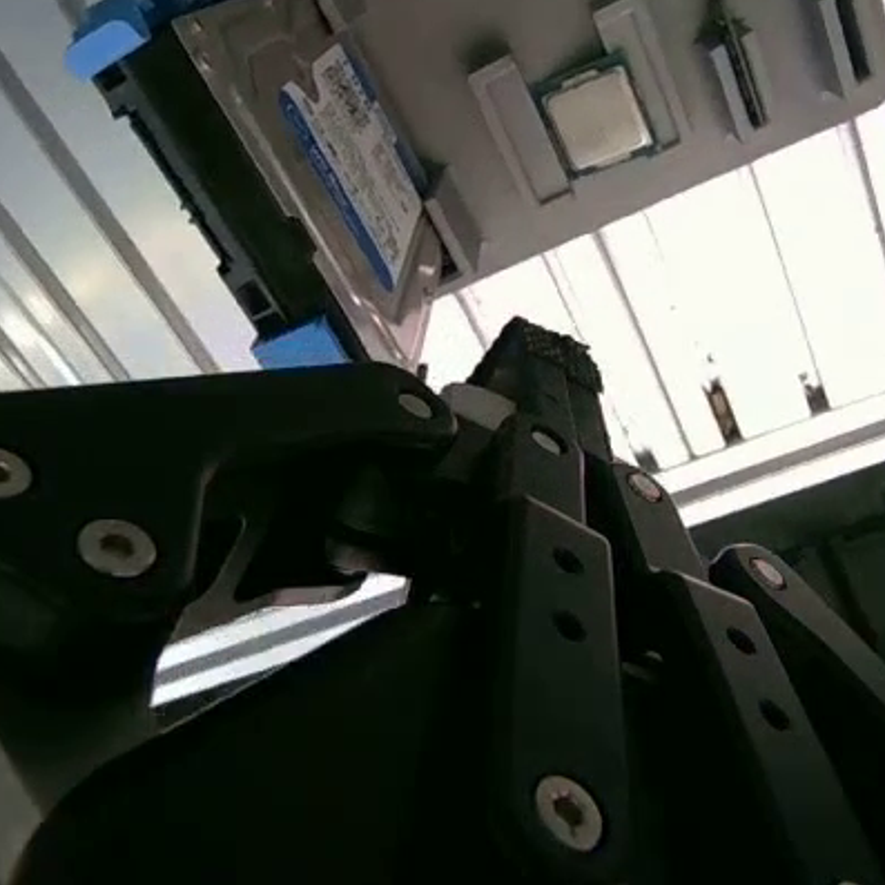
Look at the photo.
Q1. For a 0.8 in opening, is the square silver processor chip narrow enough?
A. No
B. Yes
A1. A

